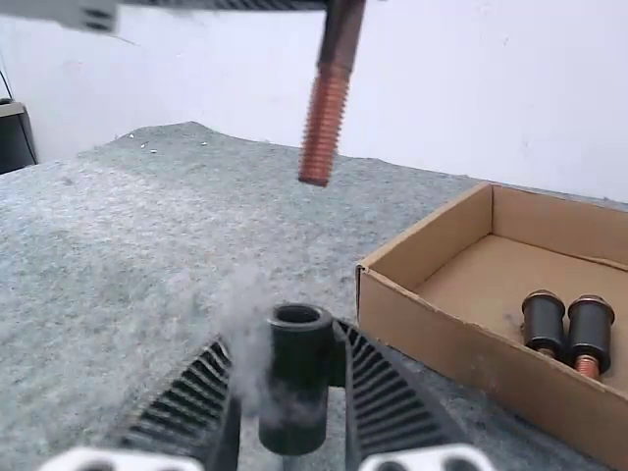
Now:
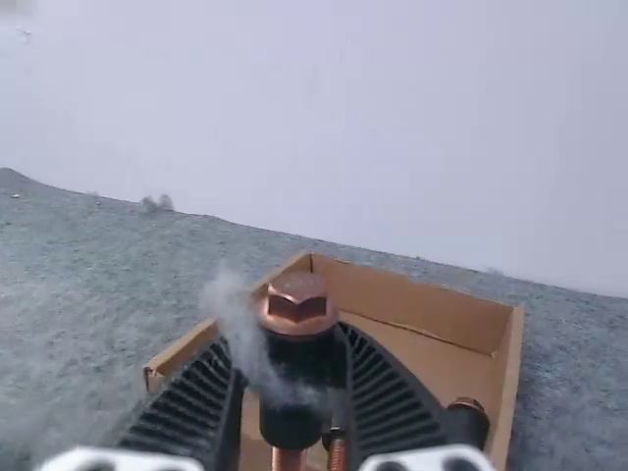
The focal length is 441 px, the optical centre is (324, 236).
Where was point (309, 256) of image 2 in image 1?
[491, 187]
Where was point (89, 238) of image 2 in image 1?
[270, 177]
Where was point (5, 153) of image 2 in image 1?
[192, 108]
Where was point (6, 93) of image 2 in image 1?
[194, 52]
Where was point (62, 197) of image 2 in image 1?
[241, 145]
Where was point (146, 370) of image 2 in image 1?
[358, 268]
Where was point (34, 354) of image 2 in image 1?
[247, 262]
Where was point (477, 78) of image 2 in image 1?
out of view
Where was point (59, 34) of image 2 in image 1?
out of view
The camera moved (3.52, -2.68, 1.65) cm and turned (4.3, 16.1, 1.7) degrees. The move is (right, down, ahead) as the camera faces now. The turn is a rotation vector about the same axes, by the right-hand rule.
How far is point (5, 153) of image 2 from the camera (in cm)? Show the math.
Same point in image 1: (192, 108)
Lens distortion: small
Corrected for the turn = (192, 108) rotated by (-4.3, -16.1, -1.7) degrees = (41, 135)
Shift in x = 41 - 5 = 36 px
Pixels from centre = 41 - 324 = -283 px
Depth = (focal length * move right - pixels from centre * move ahead) / shift = (441 * 3.52 - (-283) * 1.65) / 36 = (1552.32 - (-466.95)) / 36 = 2019.27 / 36 = 56.1 cm
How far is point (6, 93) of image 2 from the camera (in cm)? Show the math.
Same point in image 1: (194, 52)
Lens distortion: small
Corrected for the turn = (194, 52) rotated by (-4.3, -16.1, -1.7) degrees = (44, 74)
Shift in x = 44 - 6 = 38 px
Pixels from centre = 44 - 324 = -280 px
Depth = (focal length * move right - pixels from centre * move ahead) / shift = (441 * 3.52 - (-280) * 1.65) / 38 = (1552.32 - (-462)) / 38 = 2014.32 / 38 = 53.0 cm
